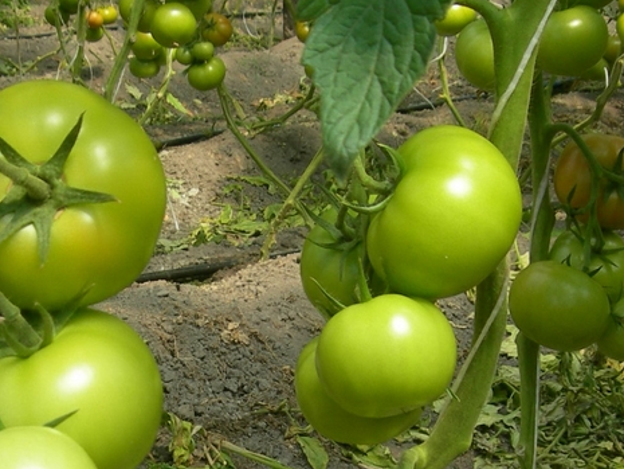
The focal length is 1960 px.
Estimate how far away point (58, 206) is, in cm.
69.6
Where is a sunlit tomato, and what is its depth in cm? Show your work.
Position in the image: (73, 225)
Edges: (43, 79), (83, 303)
Size in the image = sqrt((83 - 43)^2 + (303 - 79)^2) = 228 px
Physical size: about 8.3 cm
Distance = focal length * physical size / size in the image = 1960 * 8.3 / 228 = 71.4 cm
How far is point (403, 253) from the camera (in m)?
0.770
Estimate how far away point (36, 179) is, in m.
0.689
